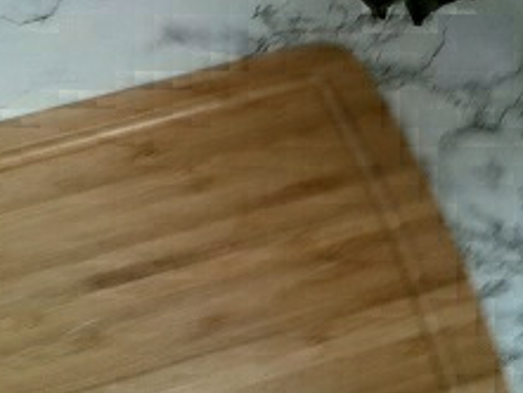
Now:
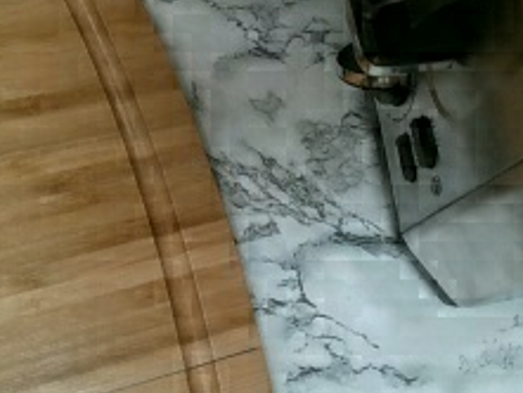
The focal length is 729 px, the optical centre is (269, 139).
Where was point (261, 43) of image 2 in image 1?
[479, 118]
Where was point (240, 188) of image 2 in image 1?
[472, 250]
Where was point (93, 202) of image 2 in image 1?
[359, 269]
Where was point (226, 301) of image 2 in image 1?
[474, 354]
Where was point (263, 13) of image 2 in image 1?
[477, 91]
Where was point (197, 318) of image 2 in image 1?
[452, 369]
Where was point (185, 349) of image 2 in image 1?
out of view
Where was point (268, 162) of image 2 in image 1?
[495, 226]
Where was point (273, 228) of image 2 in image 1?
[505, 286]
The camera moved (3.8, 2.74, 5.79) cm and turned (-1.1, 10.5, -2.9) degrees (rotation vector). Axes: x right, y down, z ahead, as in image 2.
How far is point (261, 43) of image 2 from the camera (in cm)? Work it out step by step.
Match in image 1: (479, 118)
Lens distortion: small
Corrected for the turn = (479, 118) rotated by (1.1, -10.5, 2.9) degrees = (341, 112)
Shift in x = 341 − 261 = 80 px
Pixels from centre = 341 − 269 = 72 px
Depth = (focal length × move right − pixels from centre × move ahead) ÷ shift = (729 × 3.8 − 72 × 5.79) ÷ 80 = (2770.2 − 416.88) ÷ 80 = 2353.32 ÷ 80 = 29.4 cm
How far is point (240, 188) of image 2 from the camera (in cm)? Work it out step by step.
Match in image 1: (472, 250)
Lens distortion: small
Corrected for the turn = (472, 250) rotated by (1.1, -10.5, 2.9) degrees = (328, 239)
Shift in x = 328 − 240 = 88 px
Pixels from centre = 328 − 269 = 59 px
Depth = (focal length × move right − pixels from centre × move ahead) ÷ shift = (729 × 3.8 − 59 × 5.79) ÷ 88 = (2770.2 − 341.61) ÷ 88 = 2428.59 ÷ 88 = 27.6 cm
